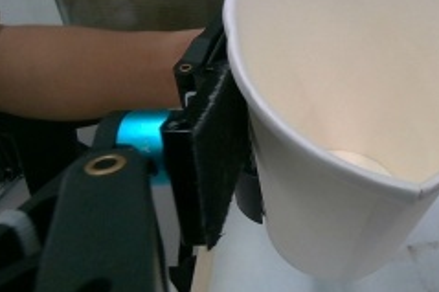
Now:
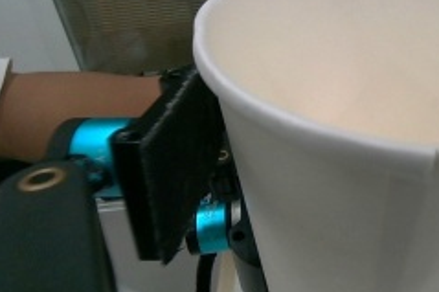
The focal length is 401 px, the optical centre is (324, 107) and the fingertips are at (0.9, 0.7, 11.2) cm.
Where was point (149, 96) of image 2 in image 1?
[144, 50]
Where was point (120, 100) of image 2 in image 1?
[113, 53]
